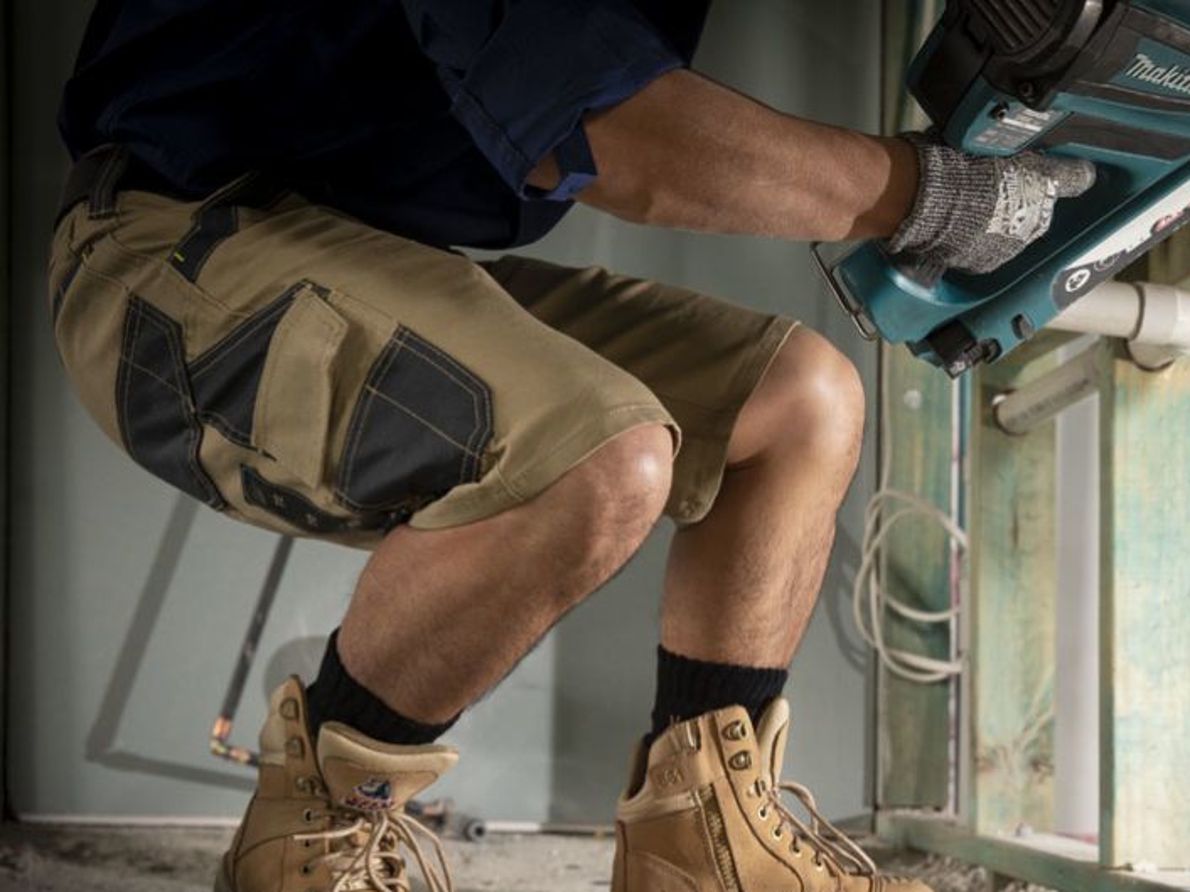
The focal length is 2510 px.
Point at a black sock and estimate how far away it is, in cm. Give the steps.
Pixel: (359, 707)
Edge pixels: (312, 680), (428, 742)
Size in the image = √((428 - 312)² + (742 - 680)²) = 132 px
True size ≈ 7.3 cm
Distance from the camera = focal length × true size / size in the image = 2510 × 7.3 / 132 = 138.8 cm
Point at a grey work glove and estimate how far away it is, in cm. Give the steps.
Pixel: (980, 208)
Edge pixels: (885, 243), (1091, 166)
Size in the image = √((1091 - 885)² + (243 - 166)²) = 220 px
True size ≈ 12.3 cm
Distance from the camera = focal length × true size / size in the image = 2510 × 12.3 / 220 = 140.3 cm
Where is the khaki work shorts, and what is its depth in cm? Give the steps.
Pixel: (375, 361)
Edge pixels: (54, 324), (740, 405)
Size in the image = √((740 - 54)² + (405 - 324)²) = 691 px
True size ≈ 38.4 cm
Distance from the camera = focal length × true size / size in the image = 2510 × 38.4 / 691 = 139.5 cm
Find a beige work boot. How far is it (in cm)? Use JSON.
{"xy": [336, 884], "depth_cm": 138.4}
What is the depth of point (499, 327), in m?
1.36
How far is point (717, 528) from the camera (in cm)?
157.6
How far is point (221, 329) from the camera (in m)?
1.39
